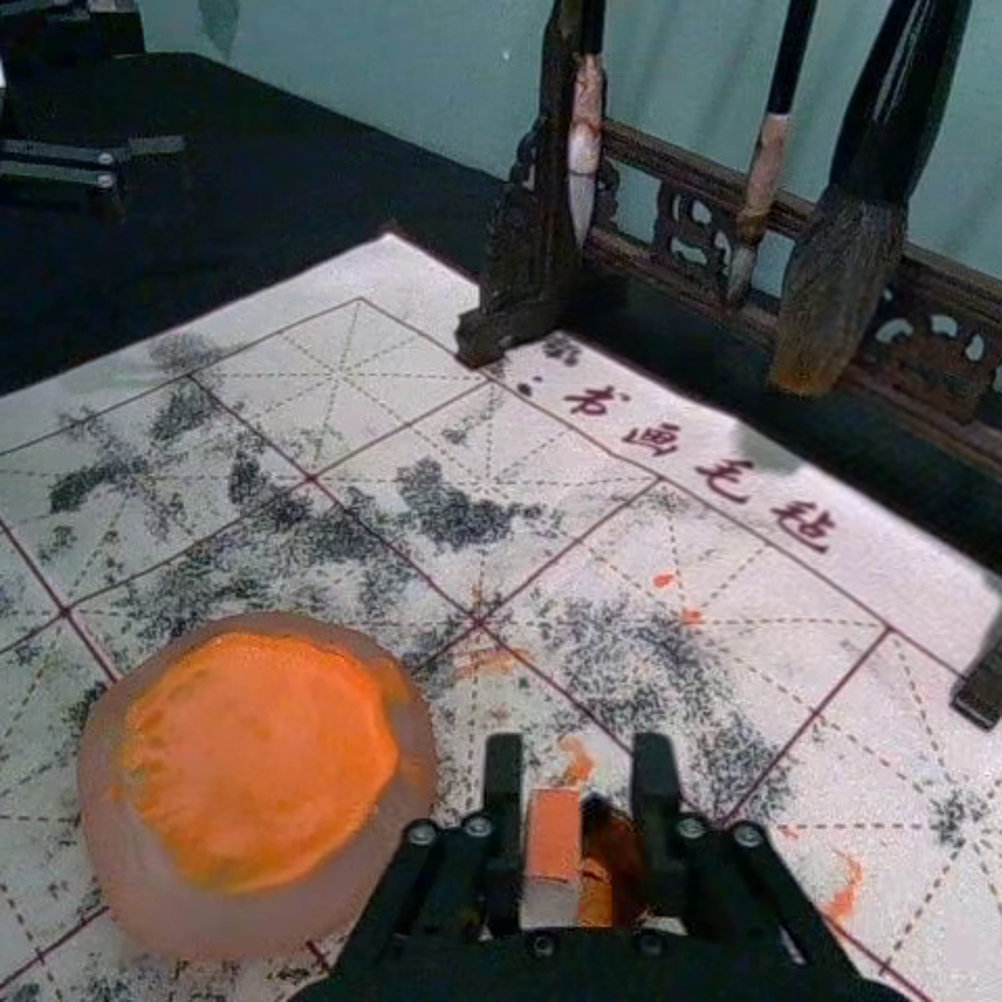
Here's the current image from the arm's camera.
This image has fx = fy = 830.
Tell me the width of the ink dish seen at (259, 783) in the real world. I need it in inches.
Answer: Width-wise, the ink dish seen at (259, 783) comes in at 3.7 in.
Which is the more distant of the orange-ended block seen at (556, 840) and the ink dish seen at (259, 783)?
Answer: Of the two, the orange-ended block seen at (556, 840) and the ink dish seen at (259, 783), the farther is the ink dish.
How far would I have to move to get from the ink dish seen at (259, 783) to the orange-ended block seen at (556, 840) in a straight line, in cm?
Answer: The ink dish seen at (259, 783) and the orange-ended block seen at (556, 840) are 11.0 cm apart.
